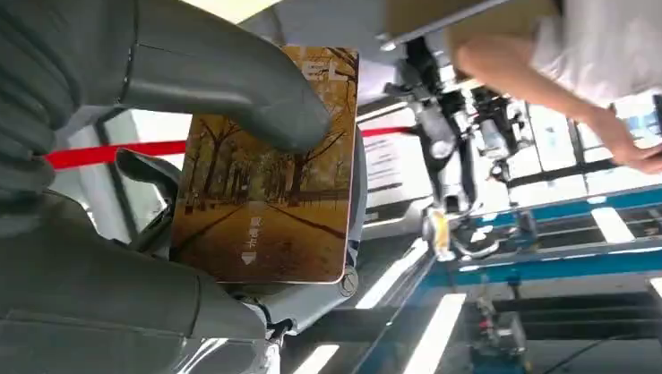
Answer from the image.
From the viewpoint of this photo, the spot at pixel (608, 267) is 3.82 m away.
Of the spot at pixel (547, 333) and the spot at pixel (604, 257), the lower depth value goes to the spot at pixel (547, 333).
From the lens, the spot at pixel (401, 213) is about 7.75 m away.
Measured from the camera, the spot at pixel (409, 149) is 7.46 m away.
The straight-line distance between the spot at pixel (651, 255) and the spot at pixel (641, 256) is 0.07 m.
The camera's distance to the spot at pixel (641, 256) comes out to 3.68 m.
The range from the camera to the spot at pixel (651, 255) is 3.64 m.
The direct distance between the spot at pixel (401, 213) and the spot at pixel (604, 257) works out to 4.12 m.
